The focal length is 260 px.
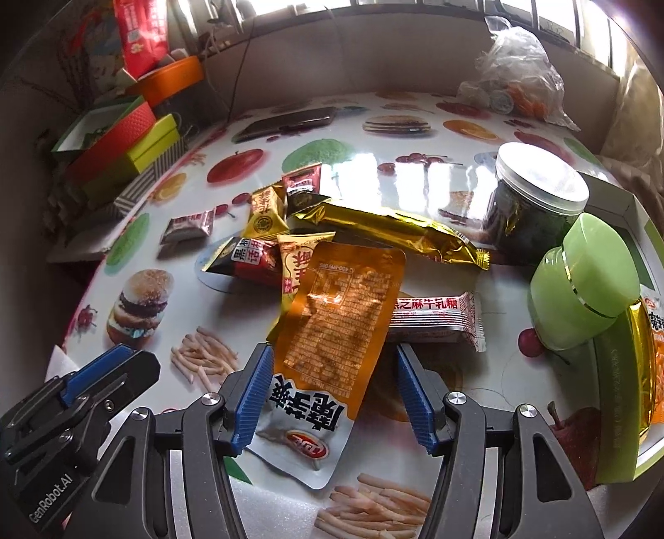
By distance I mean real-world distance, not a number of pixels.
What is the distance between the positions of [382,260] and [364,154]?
175mm

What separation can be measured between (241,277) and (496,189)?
0.600 ft

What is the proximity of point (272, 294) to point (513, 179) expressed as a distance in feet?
0.544

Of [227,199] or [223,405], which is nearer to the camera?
[223,405]

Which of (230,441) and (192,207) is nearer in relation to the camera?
(230,441)

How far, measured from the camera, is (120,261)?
233mm

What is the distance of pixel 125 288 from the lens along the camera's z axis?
20.2 cm

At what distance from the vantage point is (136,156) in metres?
0.318

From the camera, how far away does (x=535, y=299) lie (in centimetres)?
10.9

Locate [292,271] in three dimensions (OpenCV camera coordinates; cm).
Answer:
(-2.1, -0.6, 14.2)

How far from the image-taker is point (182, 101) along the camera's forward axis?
0.411 metres

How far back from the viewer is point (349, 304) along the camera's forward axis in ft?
0.407

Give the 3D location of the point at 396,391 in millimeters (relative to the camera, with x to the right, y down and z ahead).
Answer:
(33, 54, 115)

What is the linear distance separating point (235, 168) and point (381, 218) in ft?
0.758

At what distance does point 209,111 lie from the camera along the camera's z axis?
0.499 m

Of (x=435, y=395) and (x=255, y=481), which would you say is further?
(x=255, y=481)

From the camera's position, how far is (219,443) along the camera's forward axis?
0.061 metres
